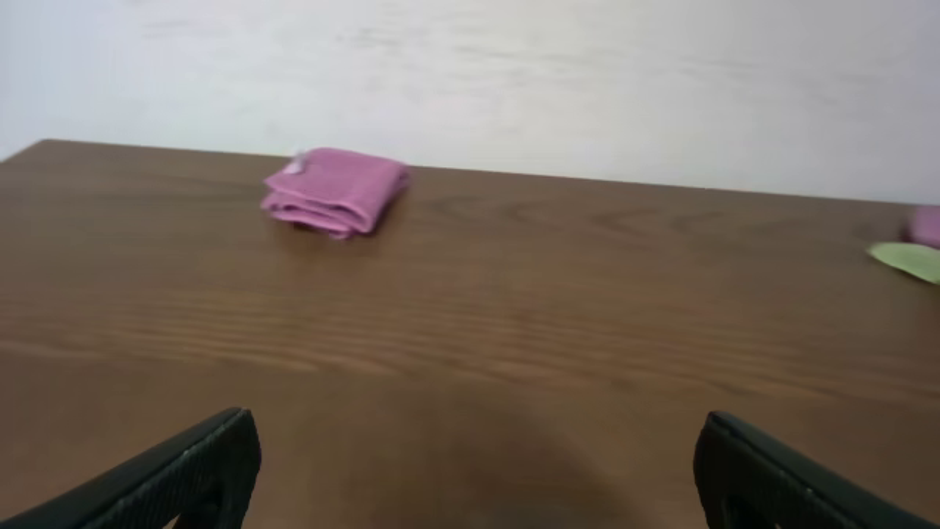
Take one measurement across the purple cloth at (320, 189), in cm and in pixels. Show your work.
Physical span ≈ 12.6 cm
Edges: (266, 179), (387, 203)
Span in pixels = √((387 - 266)² + (203 - 179)²) = 123 px
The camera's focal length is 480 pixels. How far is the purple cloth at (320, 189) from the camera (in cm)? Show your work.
Distance from the camera = focal length × physical span / span in pixels = 480 × 12.6 / 123 = 49.2 cm
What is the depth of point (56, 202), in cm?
51.7
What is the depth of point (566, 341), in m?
0.405
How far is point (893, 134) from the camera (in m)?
0.625
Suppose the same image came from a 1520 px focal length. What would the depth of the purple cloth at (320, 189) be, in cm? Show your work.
Distance from the camera = focal length × physical span / span in pixels = 1520 × 12.6 / 123 = 155.7 cm
